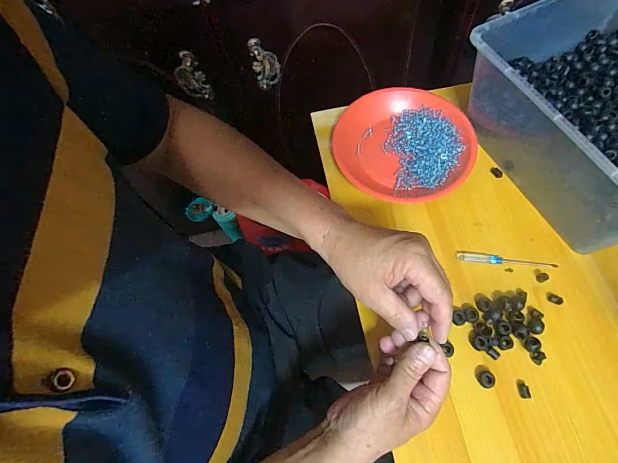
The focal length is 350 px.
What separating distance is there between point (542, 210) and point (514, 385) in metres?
0.228

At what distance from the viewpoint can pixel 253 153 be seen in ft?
1.235

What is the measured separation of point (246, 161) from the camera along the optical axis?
14.58 inches

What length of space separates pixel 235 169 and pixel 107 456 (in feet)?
0.815

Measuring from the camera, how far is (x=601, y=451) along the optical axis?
1.087 ft

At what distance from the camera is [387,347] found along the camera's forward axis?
1.119 feet

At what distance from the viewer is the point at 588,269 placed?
408 millimetres

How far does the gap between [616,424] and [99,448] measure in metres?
0.472

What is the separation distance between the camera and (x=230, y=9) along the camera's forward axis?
49.1 cm

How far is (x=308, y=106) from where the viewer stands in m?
0.626

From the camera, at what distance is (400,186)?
482 mm

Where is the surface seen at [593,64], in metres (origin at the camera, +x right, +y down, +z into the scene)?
(0.432, -0.254, 0.490)

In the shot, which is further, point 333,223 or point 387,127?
point 387,127

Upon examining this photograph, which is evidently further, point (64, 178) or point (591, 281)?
point (591, 281)

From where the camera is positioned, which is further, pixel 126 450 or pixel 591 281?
pixel 591 281

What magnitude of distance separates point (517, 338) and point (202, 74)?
57.6cm

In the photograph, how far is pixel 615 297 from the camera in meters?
0.393

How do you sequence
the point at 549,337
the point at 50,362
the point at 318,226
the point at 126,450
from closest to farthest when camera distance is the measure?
the point at 50,362 → the point at 126,450 → the point at 318,226 → the point at 549,337

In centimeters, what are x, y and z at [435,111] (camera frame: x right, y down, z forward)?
(19.4, -18.2, 51.7)

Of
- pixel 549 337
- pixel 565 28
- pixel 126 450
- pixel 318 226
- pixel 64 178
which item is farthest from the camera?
pixel 565 28

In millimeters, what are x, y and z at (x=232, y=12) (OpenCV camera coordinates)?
(-101, -299, 495)

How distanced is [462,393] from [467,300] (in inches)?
4.15

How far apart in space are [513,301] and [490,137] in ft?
0.769
